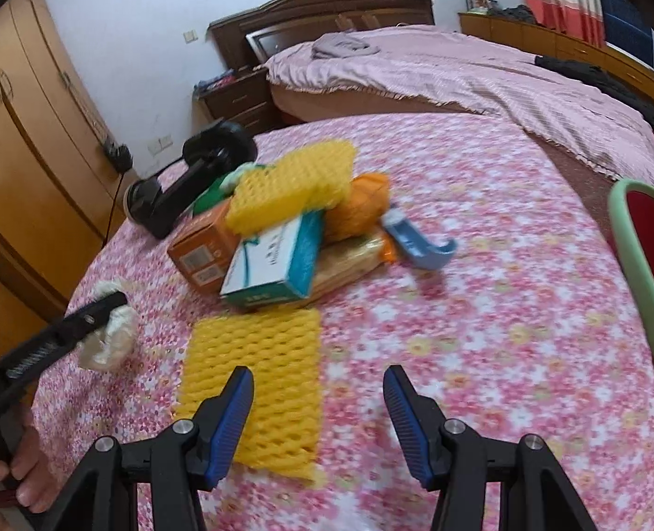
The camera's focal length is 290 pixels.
What's the camera's distance to the teal-and-white carton at (274, 264), in centimeters? Digits only.
14.0
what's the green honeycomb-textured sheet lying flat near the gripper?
it's yellow, not green
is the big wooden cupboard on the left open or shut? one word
Shut
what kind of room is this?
It's a bedroom with a wooden headboard and wooden cupboards.
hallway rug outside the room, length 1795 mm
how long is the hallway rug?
1795 mm
